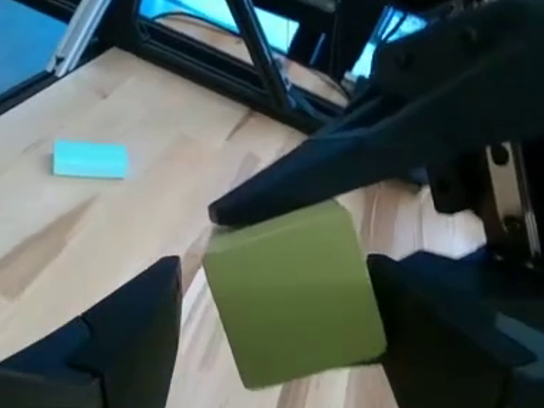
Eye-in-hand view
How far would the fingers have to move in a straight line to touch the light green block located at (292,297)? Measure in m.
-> 0.014 m.
